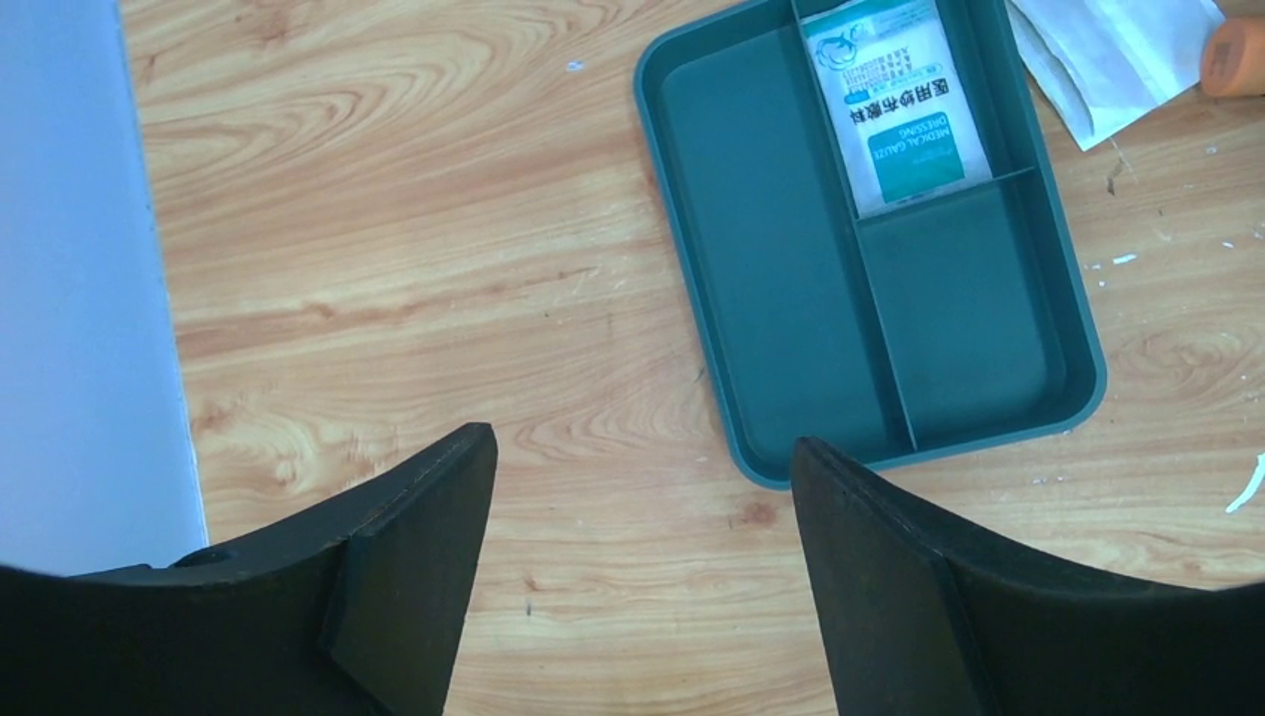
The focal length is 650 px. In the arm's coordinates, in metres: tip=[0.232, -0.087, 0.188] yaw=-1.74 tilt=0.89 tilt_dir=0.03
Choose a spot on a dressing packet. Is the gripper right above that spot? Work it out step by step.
Dressing packet: pixel (903, 120)
Where the gripper would land: (721, 406)
Gap right in the image ≈ 0.078 m
Gap up in the image ≈ 0.132 m
Image right, in the arm's axes = (cos(yaw), sin(yaw)) = (cos(-1.74), sin(-1.74)) = (-0.168, -0.986)
Image up, in the arm's axes = (-sin(yaw), cos(yaw)) = (0.986, -0.168)
Move = gap right · image right + gap up · image up = 0.078 · (-0.168, -0.986) + 0.132 · (0.986, -0.168) = (0.117, -0.099) m
Goal = tip + move = (0.232, -0.087) + (0.117, -0.099) = (0.349, -0.186) m
Distance to move = √(0.117² + (-0.099)²) = 0.153 m
Lined up (within 0.02 m)? 0.153 ≥ 0.02, so no
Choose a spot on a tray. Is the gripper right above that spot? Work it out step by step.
Tray: pixel (898, 334)
Where the gripper would land: (721, 406)
Gap right in the image ≈ 0.079 m
Gap up in the image ≈ 0.035 m
Image right, in the arm's axes = (cos(yaw), sin(yaw)) = (cos(-1.74), sin(-1.74)) = (-0.168, -0.986)
Image up, in the arm's axes = (-sin(yaw), cos(yaw)) = (0.986, -0.168)
Move = gap right · image right + gap up · image up = 0.079 · (-0.168, -0.986) + 0.035 · (0.986, -0.168) = (0.021, -0.084) m
Goal = tip + move = (0.232, -0.087) + (0.021, -0.084) = (0.253, -0.171) m
Distance to move = √(0.021² + (-0.084)²) = 0.087 m
Lined up (within 0.02 m)? 0.087 ≥ 0.02, so no
